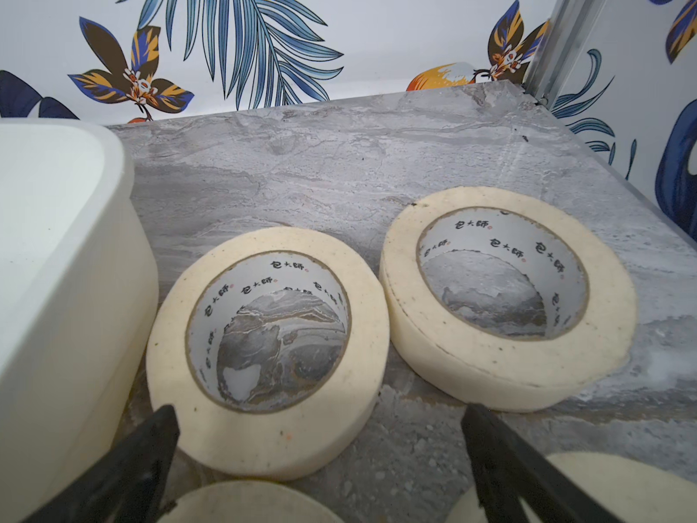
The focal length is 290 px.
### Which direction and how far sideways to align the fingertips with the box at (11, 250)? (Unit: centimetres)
Looks like 25.4 centimetres left.

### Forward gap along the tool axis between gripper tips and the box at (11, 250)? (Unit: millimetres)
148 millimetres or so.

